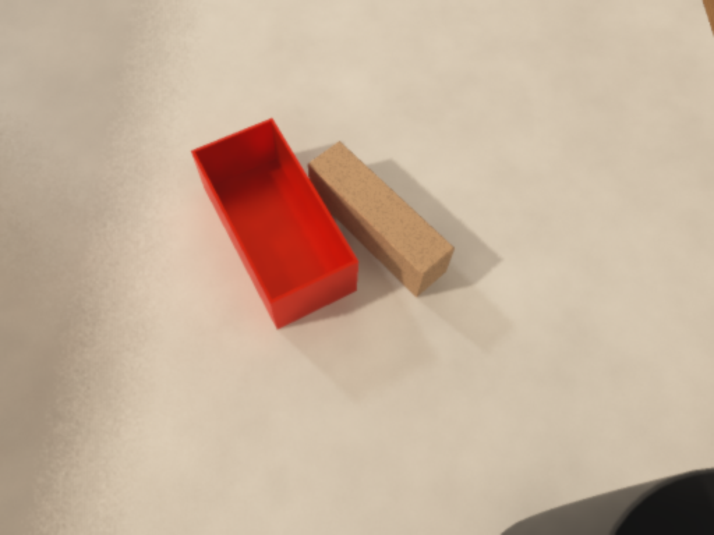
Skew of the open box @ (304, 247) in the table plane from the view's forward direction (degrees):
32
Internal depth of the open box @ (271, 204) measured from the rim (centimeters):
3.5
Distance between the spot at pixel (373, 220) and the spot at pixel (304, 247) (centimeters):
4.7
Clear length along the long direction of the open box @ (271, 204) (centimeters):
9.5
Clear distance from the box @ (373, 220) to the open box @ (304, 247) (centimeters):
0.5
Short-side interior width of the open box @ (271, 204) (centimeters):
4.4
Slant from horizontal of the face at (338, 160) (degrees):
0
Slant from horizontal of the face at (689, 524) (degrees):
89
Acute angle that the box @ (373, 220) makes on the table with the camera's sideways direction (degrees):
48
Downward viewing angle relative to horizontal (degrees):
65
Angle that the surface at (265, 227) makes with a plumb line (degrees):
90
